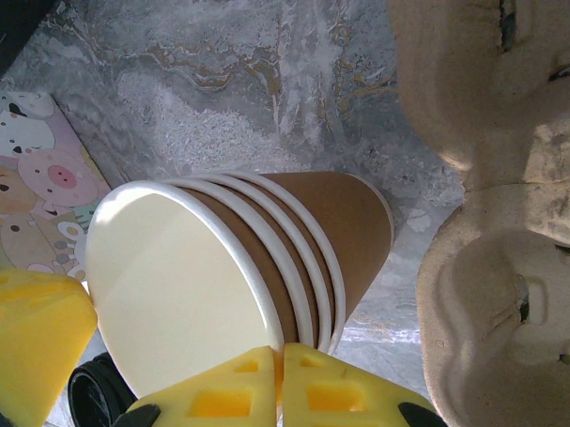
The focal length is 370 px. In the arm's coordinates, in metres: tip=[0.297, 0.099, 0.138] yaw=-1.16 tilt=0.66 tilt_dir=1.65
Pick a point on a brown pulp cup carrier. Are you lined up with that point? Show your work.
Brown pulp cup carrier: at (485, 80)
Where the gripper would land if it went straight down: (321, 329)
Error right in the picture: about 0.028 m
Error up in the picture: about 0.074 m
Picture right, in the arm's axes = (cos(yaw), sin(yaw)) = (cos(-1.16), sin(-1.16)) = (0.399, -0.917)
Picture up, in the arm's axes = (-sin(yaw), cos(yaw)) = (0.917, 0.399)
Move = error right * picture right + error up * picture up = 0.028 * (0.399, -0.917) + 0.074 * (0.917, 0.399) = (0.079, 0.004) m
Target = tip + move = (0.297, 0.099) + (0.079, 0.004) = (0.376, 0.103) m
Distance to move = sqrt(0.079^2 + 0.004^2) = 0.079 m
Lined up (within 0.02 m)? 0.079 >= 0.02, so no
